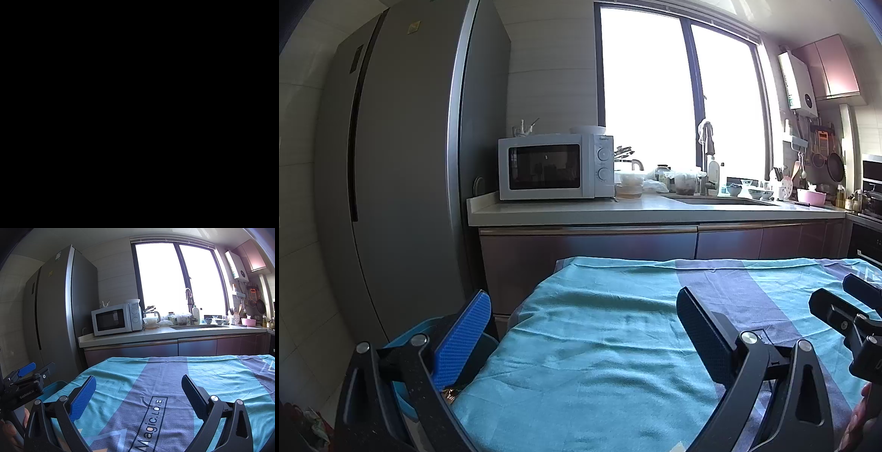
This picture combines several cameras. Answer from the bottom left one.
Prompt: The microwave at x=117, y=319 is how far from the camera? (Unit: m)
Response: Roughly 0.884 meters

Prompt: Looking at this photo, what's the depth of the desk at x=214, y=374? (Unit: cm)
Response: Roughly 27.3 centimeters

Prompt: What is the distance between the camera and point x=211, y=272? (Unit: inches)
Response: Roughly 41.0 inches

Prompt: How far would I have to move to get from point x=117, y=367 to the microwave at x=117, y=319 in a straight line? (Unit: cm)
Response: Roughly 55.8 centimeters

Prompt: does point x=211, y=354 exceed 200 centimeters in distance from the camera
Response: No

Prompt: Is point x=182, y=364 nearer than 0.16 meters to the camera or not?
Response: No

